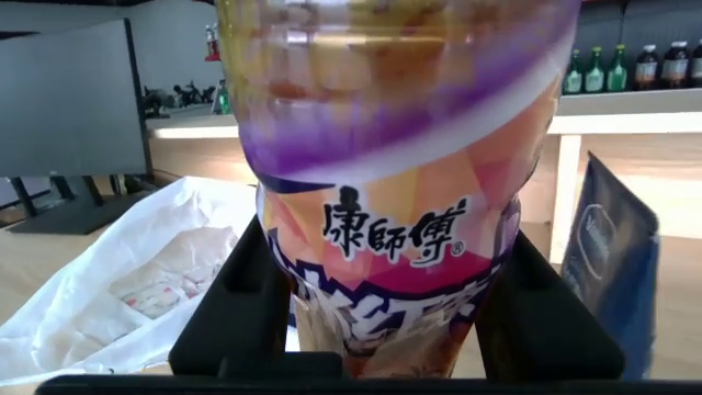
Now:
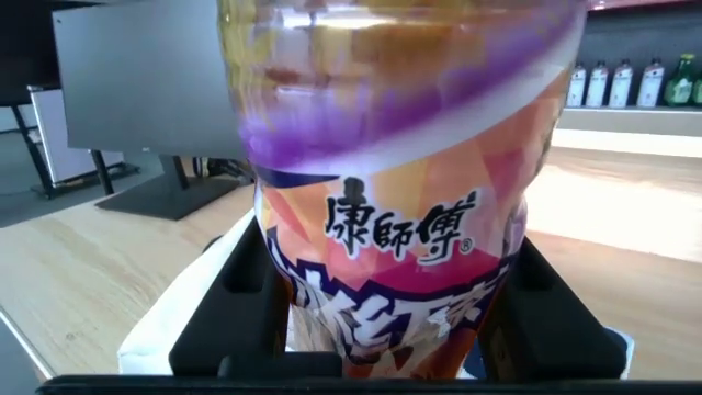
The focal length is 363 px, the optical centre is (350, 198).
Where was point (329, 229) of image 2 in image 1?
moved
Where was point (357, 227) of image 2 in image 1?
moved
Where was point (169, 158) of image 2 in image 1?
[79, 178]
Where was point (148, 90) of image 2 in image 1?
[50, 119]
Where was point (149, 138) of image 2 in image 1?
[57, 163]
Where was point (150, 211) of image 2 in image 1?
[62, 229]
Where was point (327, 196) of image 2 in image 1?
moved
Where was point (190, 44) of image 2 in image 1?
[81, 75]
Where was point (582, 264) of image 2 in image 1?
hidden
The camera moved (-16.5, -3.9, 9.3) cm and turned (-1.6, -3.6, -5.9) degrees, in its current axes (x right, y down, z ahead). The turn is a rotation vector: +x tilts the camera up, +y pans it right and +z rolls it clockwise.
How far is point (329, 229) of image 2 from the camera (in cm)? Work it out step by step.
Match in image 1: it moved, so can't triangulate
Depth by eye ≈ 6.6 cm
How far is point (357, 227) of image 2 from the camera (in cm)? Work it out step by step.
Match in image 1: it moved, so can't triangulate
Depth by eye ≈ 6.4 cm
